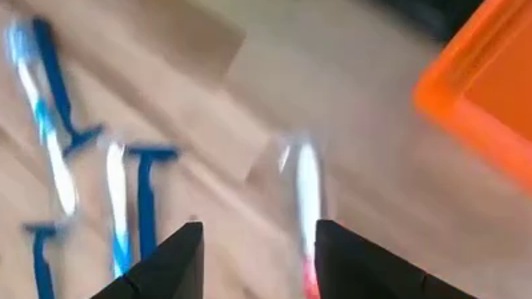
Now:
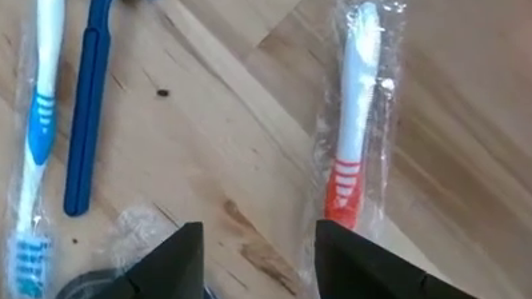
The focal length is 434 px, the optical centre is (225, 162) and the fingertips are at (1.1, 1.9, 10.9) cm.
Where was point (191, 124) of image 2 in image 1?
[213, 238]
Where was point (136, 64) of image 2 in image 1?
[174, 204]
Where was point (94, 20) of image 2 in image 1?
[142, 176]
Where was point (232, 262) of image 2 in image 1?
out of view
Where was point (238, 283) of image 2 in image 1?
out of view
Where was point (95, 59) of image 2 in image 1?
[146, 205]
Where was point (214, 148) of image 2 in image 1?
[230, 253]
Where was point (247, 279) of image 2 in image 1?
out of view
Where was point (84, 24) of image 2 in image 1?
[136, 179]
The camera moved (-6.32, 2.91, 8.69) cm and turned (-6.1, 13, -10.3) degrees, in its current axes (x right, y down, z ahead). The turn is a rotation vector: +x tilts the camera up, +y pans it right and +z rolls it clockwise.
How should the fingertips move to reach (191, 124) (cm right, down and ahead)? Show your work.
In image 1: (213, 238)
Lens distortion: small
With the camera's turn undone = (213, 238) rotated by (6.1, -13, 10.3) degrees = (104, 181)
Parallax in x = 104 - 191 = -87 px
Pixels from centre = 104 - 225 = -121 px
Depth = (focal length * move right - pixels from centre * move ahead) / parallax = (434 * (-6.32) - (-121) * 8.69) / (-87) = (-2742.88 - (-1051.49)) / (-87) = -1691.39 / (-87) = 19.4 cm
Right of the camera = (x - centre x) * depth / focal length = (191 - 225) * 19.4 / 434 = -1.5 cm
Down from the camera = (y - centre y) * depth / focal length = (124 - 162) * 19.4 / 434 = -1.7 cm
Offset = (right, down, depth) - fingertips = (-1.5, -1.7, 19.4) - (1.1, 1.9, 10.9) = (-2.6, -3.6, 8.5) cm
Between the fingers? no
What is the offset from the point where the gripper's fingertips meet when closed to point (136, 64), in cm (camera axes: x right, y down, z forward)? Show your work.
In image 1: (174, 204)
Lens distortion: small
With the camera's turn undone = (174, 204) rotated by (6.1, -13, 10.3) degrees = (67, 139)
Parallax in y = 139 - 64 = 75 px
Pixels from centre = 139 - 162 = -23 px
Depth = (focal length * move down - pixels from centre * move ahead) / parallax = (434 * 2.91 - (-23) * 8.69) / 75 = (1262.94 - (-199.87)) / 75 = 1462.81 / 75 = 19.5 cm
Right of the camera = (x - centre x) * depth / focal length = (136 - 225) * 19.5 / 434 = -4.0 cm
Down from the camera = (y - centre y) * depth / focal length = (64 - 162) * 19.5 / 434 = -4.4 cm
Offset = (right, down, depth) - fingertips = (-4.0, -4.4, 19.5) - (1.1, 1.9, 10.9) = (-5.1, -6.3, 8.6) cm
Between the fingers? no
